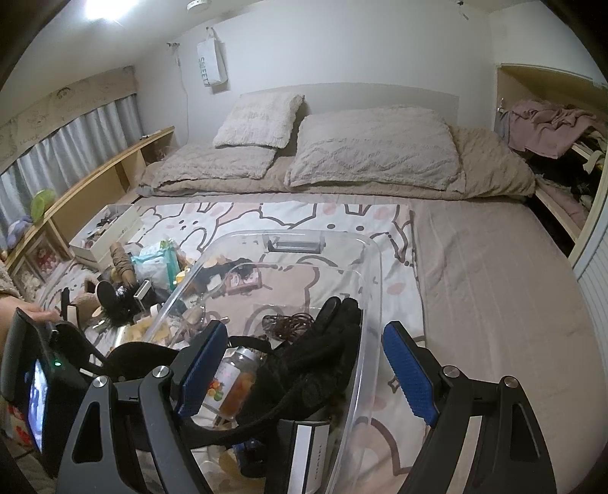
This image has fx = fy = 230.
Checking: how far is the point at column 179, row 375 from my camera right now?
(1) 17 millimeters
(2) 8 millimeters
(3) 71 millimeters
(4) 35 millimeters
(3)
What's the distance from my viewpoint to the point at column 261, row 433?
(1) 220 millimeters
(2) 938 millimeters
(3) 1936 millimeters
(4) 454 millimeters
(1)
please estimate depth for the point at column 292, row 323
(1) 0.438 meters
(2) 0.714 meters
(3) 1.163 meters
(1)
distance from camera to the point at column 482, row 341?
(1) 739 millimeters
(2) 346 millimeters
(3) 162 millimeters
(2)
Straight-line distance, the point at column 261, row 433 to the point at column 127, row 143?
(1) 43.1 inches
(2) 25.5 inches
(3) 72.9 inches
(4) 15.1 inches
(3)
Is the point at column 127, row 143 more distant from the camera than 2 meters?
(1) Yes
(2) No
(2)
